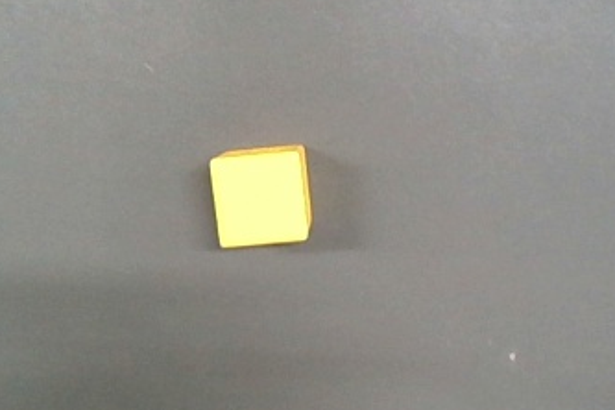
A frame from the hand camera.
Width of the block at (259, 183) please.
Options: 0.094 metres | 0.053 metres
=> 0.053 metres
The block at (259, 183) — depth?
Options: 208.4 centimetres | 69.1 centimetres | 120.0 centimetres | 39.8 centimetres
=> 39.8 centimetres
